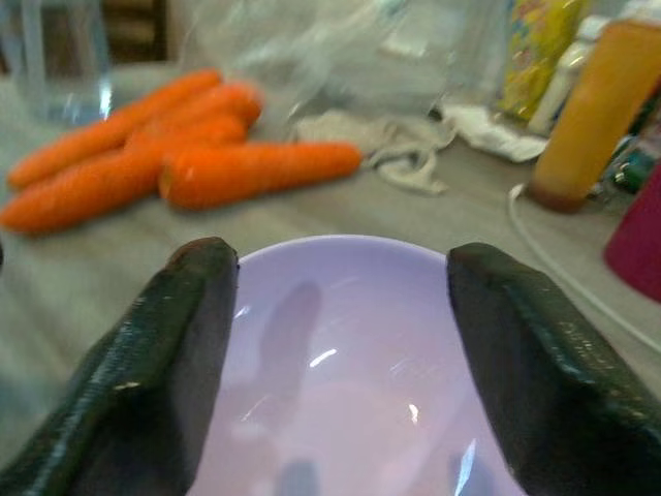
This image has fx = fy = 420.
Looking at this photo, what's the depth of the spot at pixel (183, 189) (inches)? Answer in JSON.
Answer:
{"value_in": 11.0}
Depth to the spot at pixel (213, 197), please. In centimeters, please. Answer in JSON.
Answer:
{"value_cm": 29.6}
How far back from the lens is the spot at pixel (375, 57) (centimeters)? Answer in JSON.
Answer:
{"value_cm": 45.4}
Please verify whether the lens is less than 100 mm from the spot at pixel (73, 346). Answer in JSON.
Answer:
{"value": false}
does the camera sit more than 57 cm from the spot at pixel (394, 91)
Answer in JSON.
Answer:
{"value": false}
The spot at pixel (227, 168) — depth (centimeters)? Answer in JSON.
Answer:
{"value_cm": 29.3}
